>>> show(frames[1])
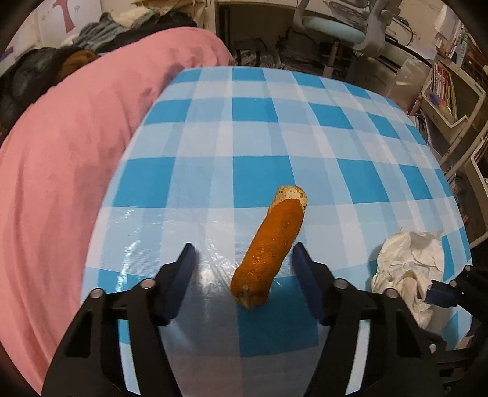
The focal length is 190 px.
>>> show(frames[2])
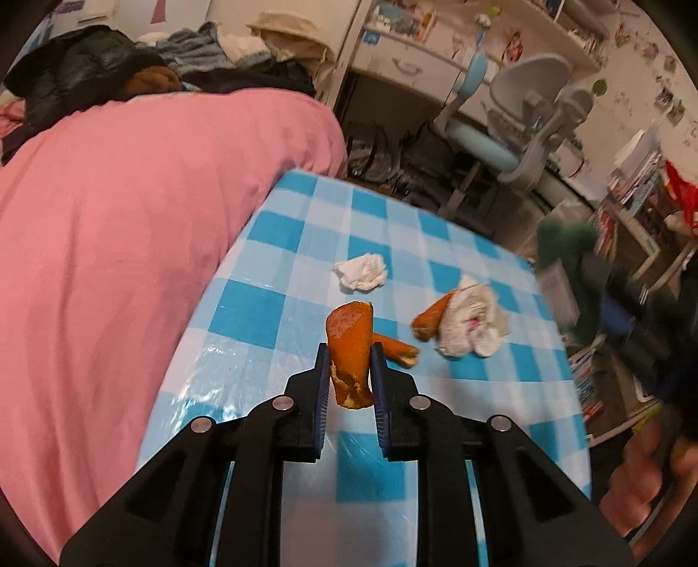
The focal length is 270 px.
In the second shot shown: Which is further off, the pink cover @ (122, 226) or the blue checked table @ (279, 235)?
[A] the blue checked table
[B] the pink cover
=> A
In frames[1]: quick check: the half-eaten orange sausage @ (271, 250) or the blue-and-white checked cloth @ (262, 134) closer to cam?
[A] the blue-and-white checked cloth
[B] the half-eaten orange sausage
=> B
